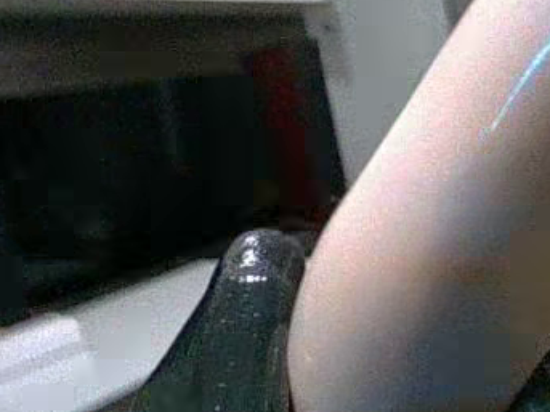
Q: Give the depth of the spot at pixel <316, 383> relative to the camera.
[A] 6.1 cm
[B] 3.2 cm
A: [A]
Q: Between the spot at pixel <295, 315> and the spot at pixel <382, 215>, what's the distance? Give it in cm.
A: 1.4 cm
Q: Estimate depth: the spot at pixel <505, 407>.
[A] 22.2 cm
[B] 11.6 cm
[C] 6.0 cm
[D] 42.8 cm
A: [C]
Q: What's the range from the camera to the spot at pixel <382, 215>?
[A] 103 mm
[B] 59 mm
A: [B]
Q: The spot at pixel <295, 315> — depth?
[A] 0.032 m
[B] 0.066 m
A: [B]
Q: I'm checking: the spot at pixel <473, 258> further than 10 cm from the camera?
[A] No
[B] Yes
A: [A]
